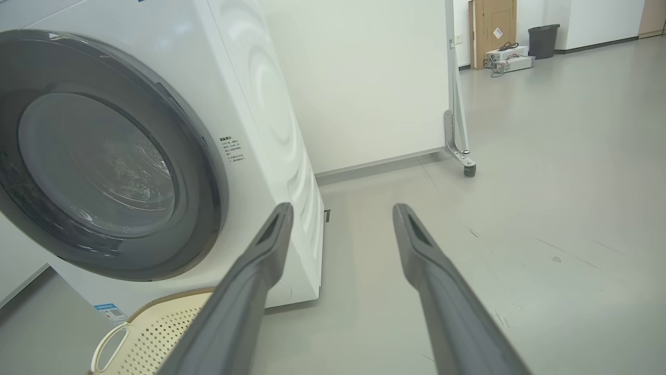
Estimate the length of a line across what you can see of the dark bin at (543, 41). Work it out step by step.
Physical size ≈ 22.6 cm
Opposite edges: (529, 42), (555, 41)
Size in the image = √((555 − 529)² + (42 − 41)²) = 26 px
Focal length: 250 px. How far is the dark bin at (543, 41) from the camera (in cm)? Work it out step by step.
Distance from the camera = focal length × physical size / size in the image = 250 × 22.6 / 26 = 217.3 cm
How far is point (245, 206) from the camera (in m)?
0.473
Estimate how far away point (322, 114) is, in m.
0.957
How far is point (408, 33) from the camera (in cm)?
82.4
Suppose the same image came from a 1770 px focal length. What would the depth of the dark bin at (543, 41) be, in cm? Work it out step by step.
Distance from the camera = focal length × physical size / size in the image = 1770 × 22.6 / 26 = 1538.5 cm
